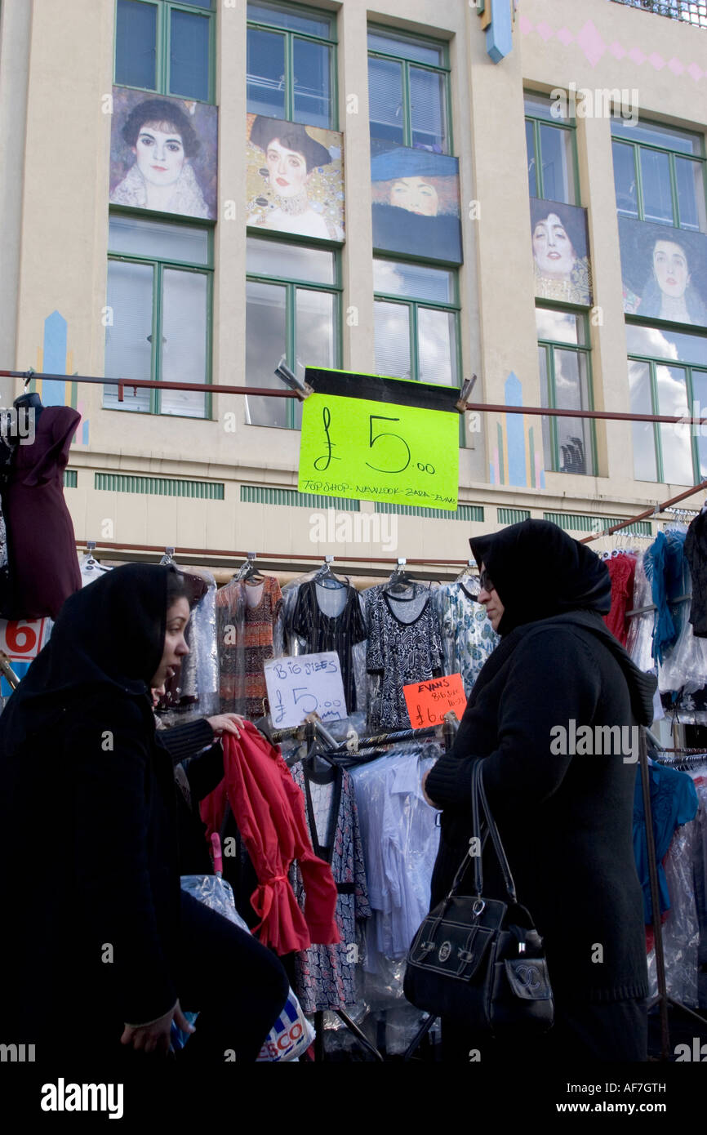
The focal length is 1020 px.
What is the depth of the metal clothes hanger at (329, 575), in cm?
820.3
